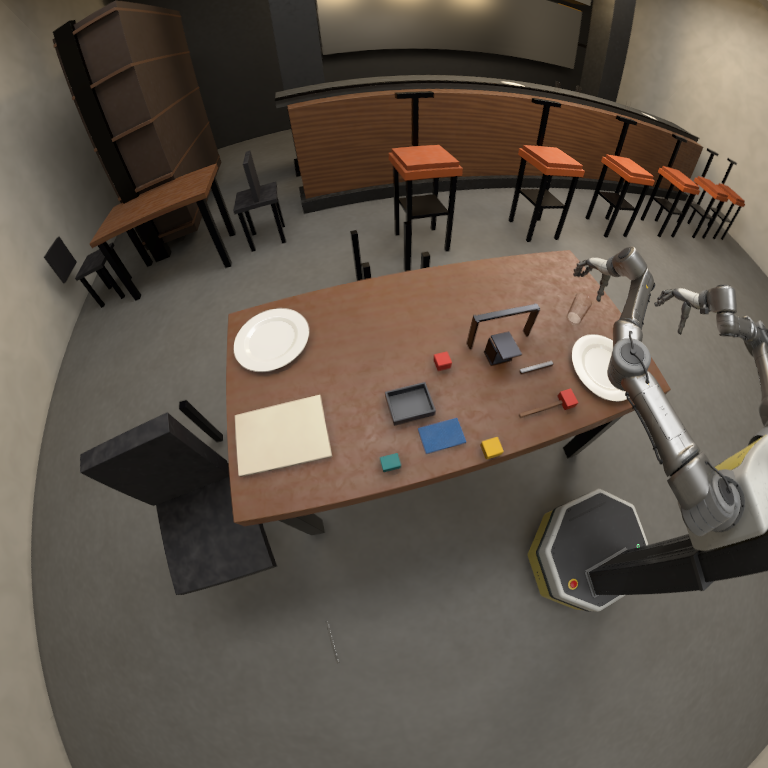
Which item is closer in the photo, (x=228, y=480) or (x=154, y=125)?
(x=228, y=480)

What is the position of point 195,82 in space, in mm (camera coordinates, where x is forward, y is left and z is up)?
(2586, 2324, 3717)

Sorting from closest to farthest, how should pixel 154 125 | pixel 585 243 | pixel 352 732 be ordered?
pixel 352 732
pixel 154 125
pixel 585 243

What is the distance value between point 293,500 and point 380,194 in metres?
3.02

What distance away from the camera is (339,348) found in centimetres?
111.9

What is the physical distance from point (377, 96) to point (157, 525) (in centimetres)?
349.9

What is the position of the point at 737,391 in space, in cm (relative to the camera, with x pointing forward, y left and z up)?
(175.9, -294.2, -6.2)

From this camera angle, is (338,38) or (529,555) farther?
(338,38)

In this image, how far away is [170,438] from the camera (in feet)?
2.83

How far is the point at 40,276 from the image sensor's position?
192.4 cm

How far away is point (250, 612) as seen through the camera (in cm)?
131.0

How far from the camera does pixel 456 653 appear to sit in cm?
119.2

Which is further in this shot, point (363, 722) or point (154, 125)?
point (154, 125)

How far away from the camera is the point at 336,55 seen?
3724 mm

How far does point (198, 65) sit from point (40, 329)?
4732 millimetres

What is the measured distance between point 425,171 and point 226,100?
485.5cm

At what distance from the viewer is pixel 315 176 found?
106.80 inches

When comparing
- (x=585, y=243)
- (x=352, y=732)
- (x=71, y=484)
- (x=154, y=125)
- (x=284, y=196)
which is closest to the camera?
(x=352, y=732)

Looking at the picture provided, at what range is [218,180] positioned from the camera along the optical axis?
3.71 metres

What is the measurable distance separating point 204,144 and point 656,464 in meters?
5.29

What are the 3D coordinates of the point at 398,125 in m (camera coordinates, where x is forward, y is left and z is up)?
(2.446, -0.129, 2.302)

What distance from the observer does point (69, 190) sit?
221.7cm

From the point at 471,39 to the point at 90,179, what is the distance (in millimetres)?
6192
